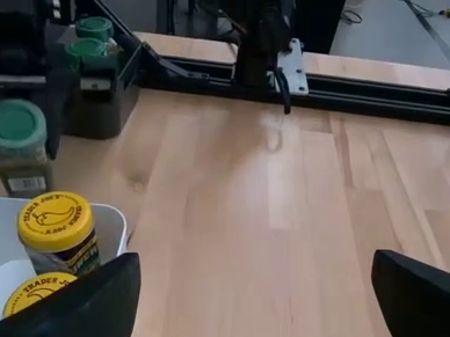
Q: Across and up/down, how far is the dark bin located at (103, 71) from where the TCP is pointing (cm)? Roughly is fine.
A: Move the gripper 13 cm to the left and 5 cm up.
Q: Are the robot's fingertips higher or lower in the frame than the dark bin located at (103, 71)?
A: The robot's fingertips are lower in the frame.
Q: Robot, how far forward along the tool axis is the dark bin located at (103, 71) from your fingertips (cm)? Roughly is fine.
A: 33 cm forward.
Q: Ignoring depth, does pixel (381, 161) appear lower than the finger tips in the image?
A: No.
